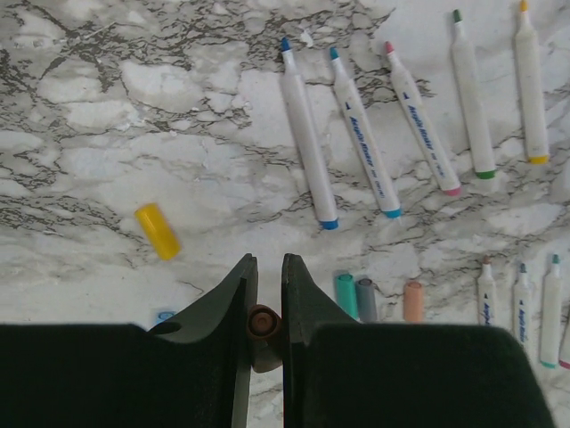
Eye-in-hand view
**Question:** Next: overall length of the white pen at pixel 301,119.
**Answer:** ~11.0 centimetres.

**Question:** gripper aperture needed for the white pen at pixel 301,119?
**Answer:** ~1.3 centimetres.

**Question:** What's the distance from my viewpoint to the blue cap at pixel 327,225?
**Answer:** ~21.6 centimetres.

